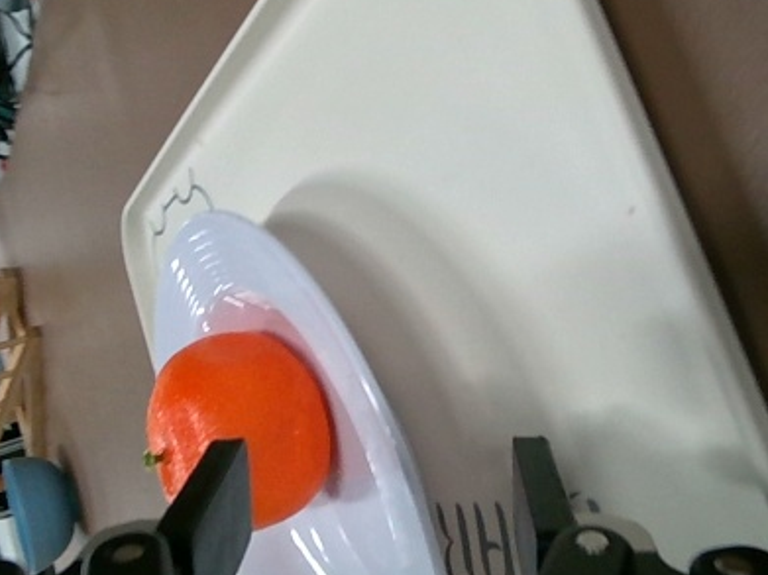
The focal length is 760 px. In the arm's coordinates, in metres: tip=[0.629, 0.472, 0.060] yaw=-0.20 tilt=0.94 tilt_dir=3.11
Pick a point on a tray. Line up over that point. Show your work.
Tray: pixel (462, 110)
Where the gripper would land: (557, 391)
Error right in the image ≈ -0.037 m
Error up in the image ≈ 0.069 m
Image right, in the arm's axes = (cos(yaw), sin(yaw)) = (cos(-0.20), sin(-0.20)) = (0.980, -0.199)
Image up, in the arm's axes = (-sin(yaw), cos(yaw)) = (0.199, 0.980)
Move = error right · image right + error up · image up = -0.037 · (0.980, -0.199) + 0.069 · (0.199, 0.980) = (-0.023, 0.075) m
Target = tip + move = (0.629, 0.472) + (-0.023, 0.075) = (0.606, 0.547) m
Distance to move = √((-0.023)² + 0.075²) = 0.078 m
Lined up before moving (within 0.02 m)? 0.078 ≥ 0.02, so no
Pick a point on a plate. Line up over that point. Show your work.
Plate: pixel (270, 281)
Where the gripper would land: (557, 391)
Error right in the image ≈ -0.115 m
Error up in the image ≈ 0.002 m
Image right, in the arm's axes = (cos(yaw), sin(yaw)) = (cos(-0.20), sin(-0.20)) = (0.980, -0.199)
Image up, in the arm's axes = (-sin(yaw), cos(yaw)) = (0.199, 0.980)
Move = error right · image right + error up · image up = -0.115 · (0.980, -0.199) + 0.002 · (0.199, 0.980) = (-0.112, 0.025) m
Target = tip + move = (0.629, 0.472) + (-0.112, 0.025) = (0.517, 0.497) m
Distance to move = √((-0.112)² + 0.025²) = 0.115 m
Lined up before moving (within 0.02 m)? 0.115 ≥ 0.02, so no
